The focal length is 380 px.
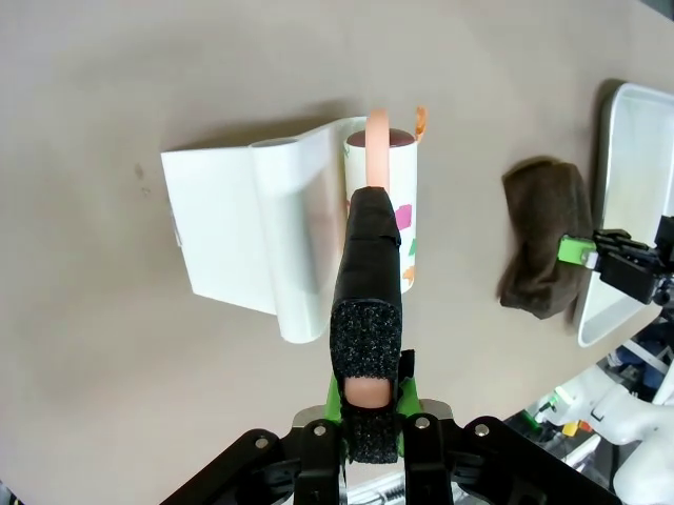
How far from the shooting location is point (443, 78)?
0.880ft

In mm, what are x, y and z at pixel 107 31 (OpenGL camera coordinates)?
(-144, 142, -178)

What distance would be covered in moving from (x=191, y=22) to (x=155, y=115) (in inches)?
2.52

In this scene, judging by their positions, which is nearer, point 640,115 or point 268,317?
point 268,317

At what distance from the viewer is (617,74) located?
0.33 m

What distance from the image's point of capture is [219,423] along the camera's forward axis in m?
0.32

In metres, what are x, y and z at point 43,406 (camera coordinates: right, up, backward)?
(-0.266, -0.135, -0.254)

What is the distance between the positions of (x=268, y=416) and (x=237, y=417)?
3.0cm

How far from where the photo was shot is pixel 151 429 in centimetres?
30.1

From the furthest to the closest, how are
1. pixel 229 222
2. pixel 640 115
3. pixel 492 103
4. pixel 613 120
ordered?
pixel 640 115 > pixel 613 120 > pixel 492 103 > pixel 229 222

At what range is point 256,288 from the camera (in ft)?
0.74

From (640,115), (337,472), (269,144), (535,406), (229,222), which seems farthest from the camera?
(535,406)

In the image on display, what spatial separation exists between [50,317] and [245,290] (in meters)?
0.17

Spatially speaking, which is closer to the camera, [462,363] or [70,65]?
[70,65]

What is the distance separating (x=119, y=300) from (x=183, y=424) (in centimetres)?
13.9

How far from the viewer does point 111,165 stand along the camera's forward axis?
214 mm

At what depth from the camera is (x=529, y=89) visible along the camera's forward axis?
29.8cm

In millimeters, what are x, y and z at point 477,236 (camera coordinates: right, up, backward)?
(130, 20, -339)

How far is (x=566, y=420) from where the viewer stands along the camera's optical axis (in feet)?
2.43

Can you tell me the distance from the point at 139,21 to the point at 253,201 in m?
0.14

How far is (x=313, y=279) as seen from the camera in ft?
0.65

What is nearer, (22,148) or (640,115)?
(22,148)

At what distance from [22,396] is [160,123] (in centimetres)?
27.2
